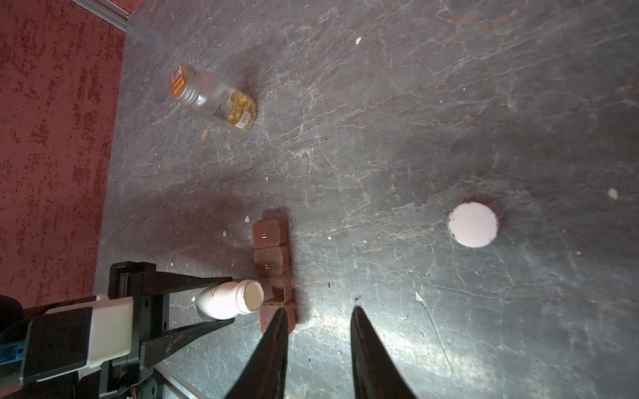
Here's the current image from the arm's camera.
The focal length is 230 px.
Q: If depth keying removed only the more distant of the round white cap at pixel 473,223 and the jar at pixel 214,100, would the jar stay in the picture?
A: no
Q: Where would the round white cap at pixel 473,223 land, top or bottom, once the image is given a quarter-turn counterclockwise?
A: top
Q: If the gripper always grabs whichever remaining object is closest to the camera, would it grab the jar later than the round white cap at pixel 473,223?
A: yes
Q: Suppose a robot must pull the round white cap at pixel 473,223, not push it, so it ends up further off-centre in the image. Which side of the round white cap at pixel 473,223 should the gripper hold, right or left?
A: right
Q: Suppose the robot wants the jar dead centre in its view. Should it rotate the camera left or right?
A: left
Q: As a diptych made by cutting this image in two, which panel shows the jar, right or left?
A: left
